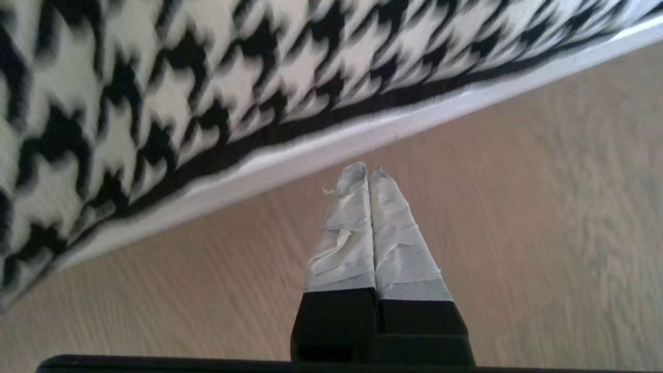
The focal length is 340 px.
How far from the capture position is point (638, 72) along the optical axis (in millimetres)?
444

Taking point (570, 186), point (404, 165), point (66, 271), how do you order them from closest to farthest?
point (66, 271) < point (404, 165) < point (570, 186)

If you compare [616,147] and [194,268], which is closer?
[194,268]

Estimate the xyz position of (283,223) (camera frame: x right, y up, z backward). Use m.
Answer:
(-0.047, -0.031, -0.323)

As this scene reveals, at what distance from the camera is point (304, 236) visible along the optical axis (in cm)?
32.9

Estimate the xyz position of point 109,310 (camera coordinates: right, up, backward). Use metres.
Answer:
(-0.188, -0.101, -0.282)

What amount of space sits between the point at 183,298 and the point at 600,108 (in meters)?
0.531

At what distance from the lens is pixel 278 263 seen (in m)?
0.322

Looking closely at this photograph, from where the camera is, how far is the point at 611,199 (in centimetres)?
43.9

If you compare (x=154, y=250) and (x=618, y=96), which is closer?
(x=154, y=250)

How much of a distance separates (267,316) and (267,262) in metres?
0.051

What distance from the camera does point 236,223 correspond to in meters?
0.311

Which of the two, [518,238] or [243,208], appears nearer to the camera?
[243,208]

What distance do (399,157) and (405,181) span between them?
26 mm

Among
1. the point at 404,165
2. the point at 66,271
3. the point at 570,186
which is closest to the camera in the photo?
the point at 66,271

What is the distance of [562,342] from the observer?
1.383 ft

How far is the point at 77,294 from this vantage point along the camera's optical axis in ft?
0.904

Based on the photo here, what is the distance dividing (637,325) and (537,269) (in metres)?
0.194

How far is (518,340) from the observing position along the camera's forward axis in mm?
402

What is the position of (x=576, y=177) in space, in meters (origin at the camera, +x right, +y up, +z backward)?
(0.306, 0.017, -0.422)

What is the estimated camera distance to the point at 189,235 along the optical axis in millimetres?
299

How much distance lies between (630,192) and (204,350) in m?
0.552

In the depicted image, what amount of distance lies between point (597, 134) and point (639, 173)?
0.300ft
